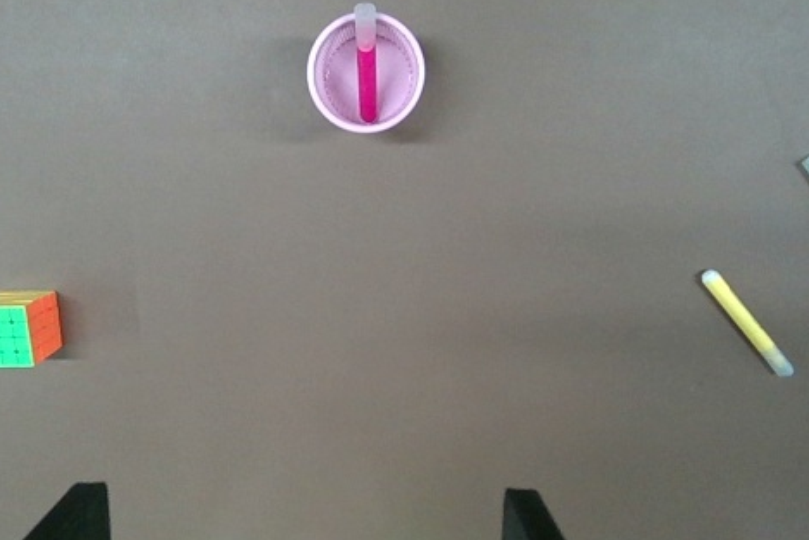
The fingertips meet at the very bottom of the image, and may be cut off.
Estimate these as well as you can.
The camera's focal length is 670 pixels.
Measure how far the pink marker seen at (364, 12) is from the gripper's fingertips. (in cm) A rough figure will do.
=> 41 cm.
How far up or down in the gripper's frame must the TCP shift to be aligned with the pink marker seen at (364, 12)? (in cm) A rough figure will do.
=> Up: 22 cm.
